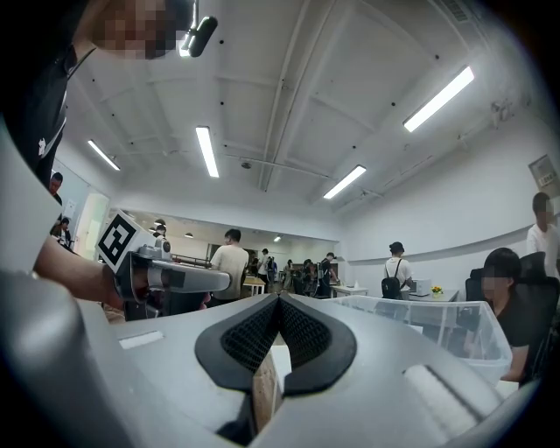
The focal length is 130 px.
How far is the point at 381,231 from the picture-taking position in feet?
9.107

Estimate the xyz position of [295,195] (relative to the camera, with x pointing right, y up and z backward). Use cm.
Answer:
(46.1, 95.9, -405.2)

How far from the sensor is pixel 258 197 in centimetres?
370.1

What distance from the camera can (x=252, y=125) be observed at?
207.3cm

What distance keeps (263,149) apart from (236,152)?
668 millimetres

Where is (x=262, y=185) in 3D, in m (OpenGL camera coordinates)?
(-0.536, 1.165, -3.705)

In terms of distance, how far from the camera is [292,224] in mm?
3807

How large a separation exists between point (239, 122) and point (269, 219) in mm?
2429

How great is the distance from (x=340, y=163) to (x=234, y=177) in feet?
9.152

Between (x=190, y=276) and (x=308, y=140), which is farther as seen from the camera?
(x=308, y=140)

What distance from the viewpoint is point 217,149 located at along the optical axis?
2.625 metres

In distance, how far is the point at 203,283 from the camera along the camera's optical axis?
145 mm

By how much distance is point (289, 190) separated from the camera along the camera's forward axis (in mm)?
3898

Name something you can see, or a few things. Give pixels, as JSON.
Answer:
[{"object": "basket", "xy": [429, 325]}]

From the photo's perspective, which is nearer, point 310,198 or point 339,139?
point 339,139

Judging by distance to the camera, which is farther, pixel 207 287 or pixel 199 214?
pixel 199 214

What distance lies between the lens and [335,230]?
4.167 m

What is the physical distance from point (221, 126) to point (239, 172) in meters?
1.358
